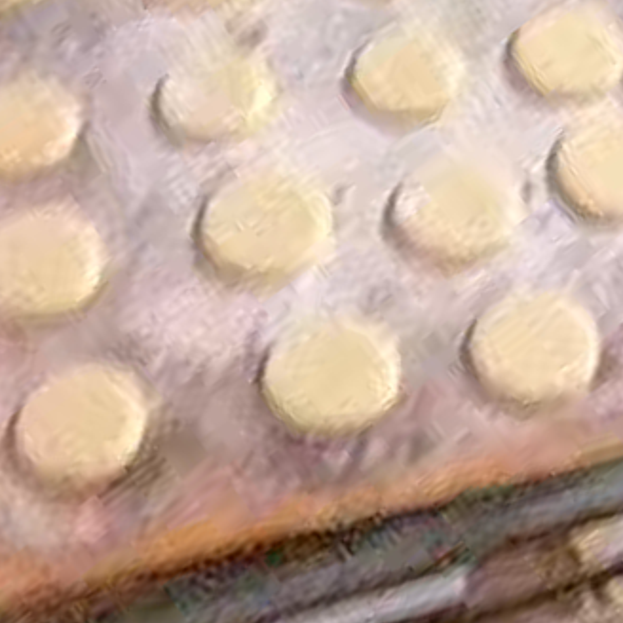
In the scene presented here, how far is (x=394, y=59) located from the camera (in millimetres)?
633

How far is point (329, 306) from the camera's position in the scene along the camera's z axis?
1.884 ft

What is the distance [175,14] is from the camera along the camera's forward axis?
0.65m

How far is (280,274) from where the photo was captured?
0.58 m

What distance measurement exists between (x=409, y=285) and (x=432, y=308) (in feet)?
0.05

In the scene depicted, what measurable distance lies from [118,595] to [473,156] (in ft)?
0.77

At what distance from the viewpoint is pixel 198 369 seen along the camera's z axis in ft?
1.87

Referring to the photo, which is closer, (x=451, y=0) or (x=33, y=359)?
(x=33, y=359)

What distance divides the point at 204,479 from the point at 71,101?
19.0cm

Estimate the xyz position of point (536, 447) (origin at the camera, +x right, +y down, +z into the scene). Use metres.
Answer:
(0.088, 0.053, 0.547)

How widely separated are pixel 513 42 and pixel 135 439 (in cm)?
24.9

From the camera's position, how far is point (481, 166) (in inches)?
23.73

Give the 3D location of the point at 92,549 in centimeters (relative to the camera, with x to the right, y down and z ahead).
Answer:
(-8.3, 9.0, 54.3)

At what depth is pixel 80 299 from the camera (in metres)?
0.59

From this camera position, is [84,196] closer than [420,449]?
No

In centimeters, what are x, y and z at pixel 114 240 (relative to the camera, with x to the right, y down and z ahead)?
(-8.4, -3.1, 59.8)

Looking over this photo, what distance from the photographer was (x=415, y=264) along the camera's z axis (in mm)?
583

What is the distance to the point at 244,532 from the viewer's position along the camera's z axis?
545mm

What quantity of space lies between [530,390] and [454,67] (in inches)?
6.41

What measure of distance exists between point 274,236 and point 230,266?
0.02 m
